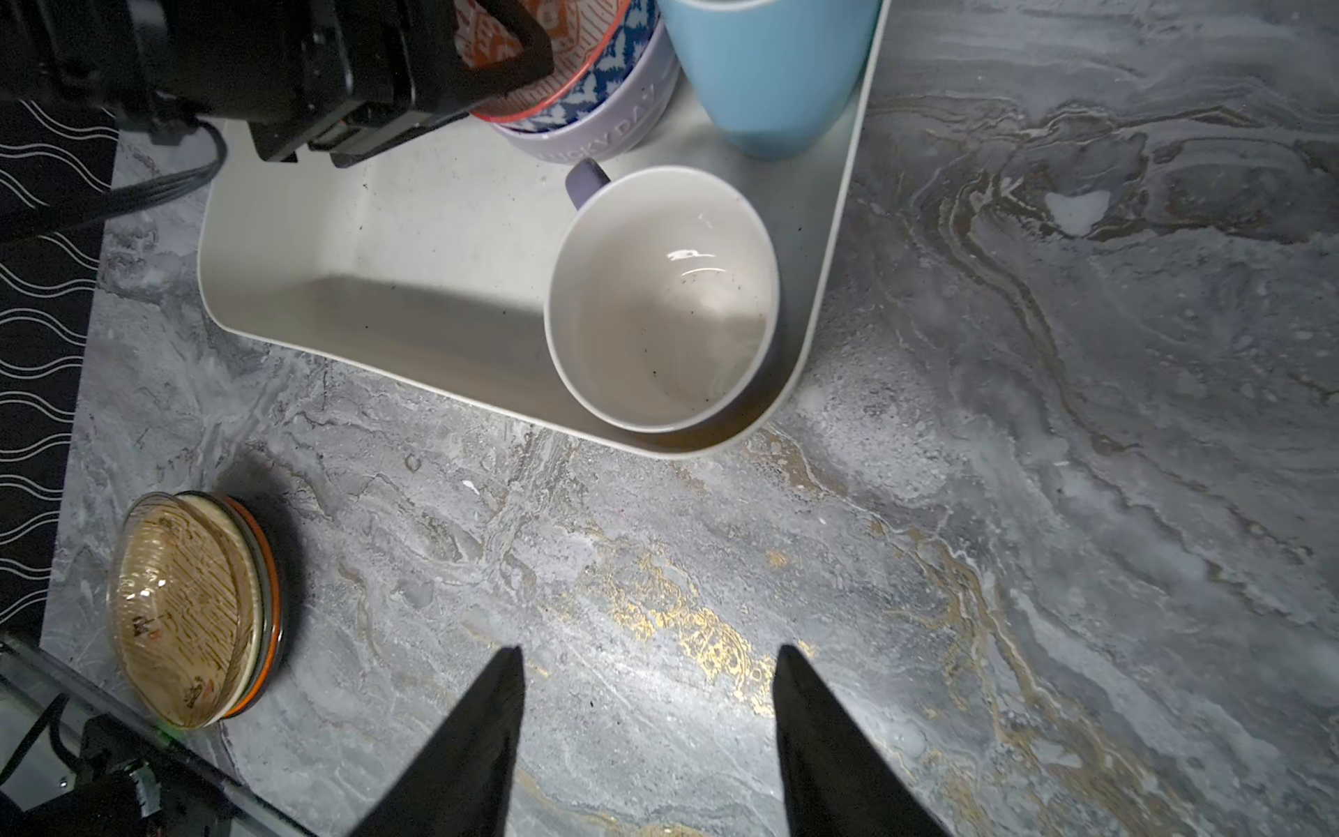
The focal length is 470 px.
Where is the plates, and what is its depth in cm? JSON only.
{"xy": [189, 609], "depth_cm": 34.8}
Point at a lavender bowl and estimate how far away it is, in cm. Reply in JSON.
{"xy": [602, 123], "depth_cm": 21.2}
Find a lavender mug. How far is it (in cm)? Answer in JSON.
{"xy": [663, 297], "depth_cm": 24.5}
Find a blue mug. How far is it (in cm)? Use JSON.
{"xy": [768, 72], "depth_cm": 16.6}
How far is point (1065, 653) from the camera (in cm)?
18.4
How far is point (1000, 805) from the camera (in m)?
0.19
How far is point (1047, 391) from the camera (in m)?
0.19
